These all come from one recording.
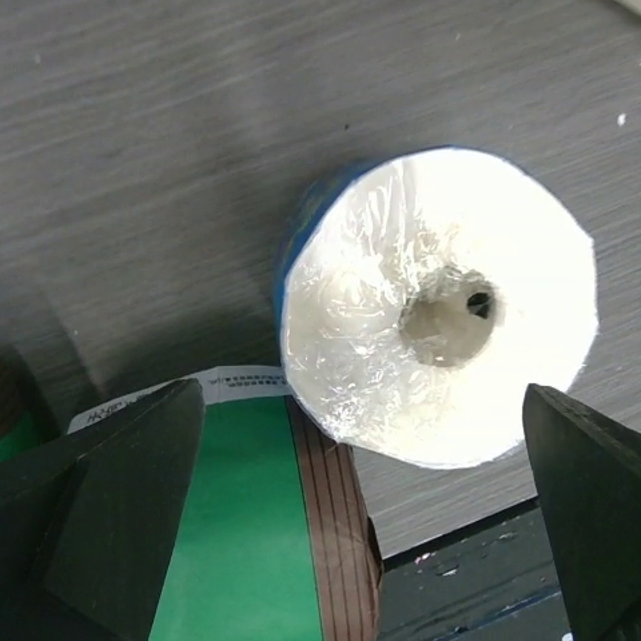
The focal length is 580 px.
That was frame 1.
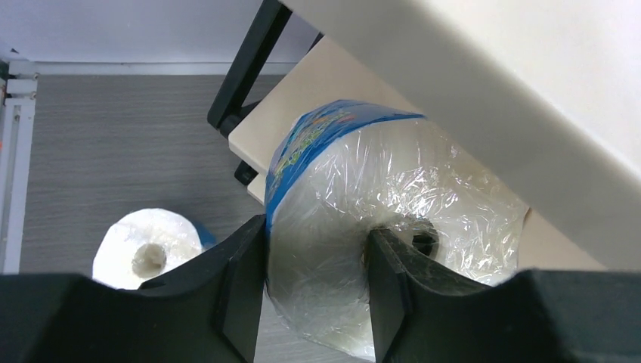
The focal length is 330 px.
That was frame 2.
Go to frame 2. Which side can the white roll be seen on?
Left.

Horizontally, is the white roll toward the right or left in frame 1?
Right.

